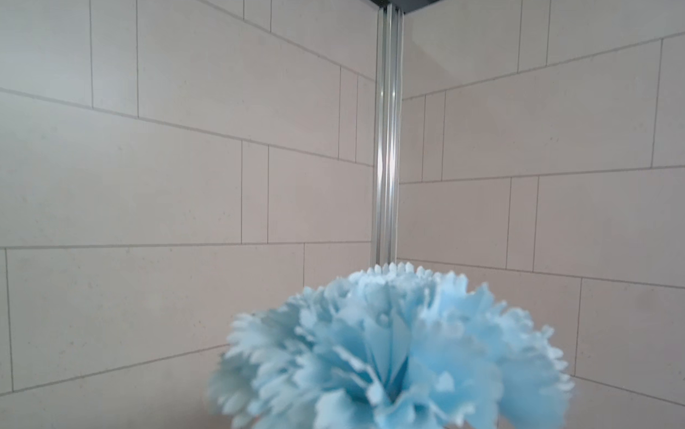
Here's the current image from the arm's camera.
Q1. I need to know which is nearer the camera, the spot at pixel (453, 55) or the spot at pixel (526, 93).
A1. the spot at pixel (526, 93)

Q2. I need to know which is nearer the camera, the spot at pixel (272, 137) or the spot at pixel (107, 284).
A2. the spot at pixel (107, 284)

Q3. I need to know which is nearer the camera, the spot at pixel (397, 251) or the spot at pixel (9, 236).
A3. the spot at pixel (9, 236)

Q4. What's the camera's distance to the spot at pixel (206, 360)?
A4. about 45.4 cm

Q5. Can you estimate how far the spot at pixel (206, 360) is from the spot at pixel (453, 55)?
A5. about 52.5 cm

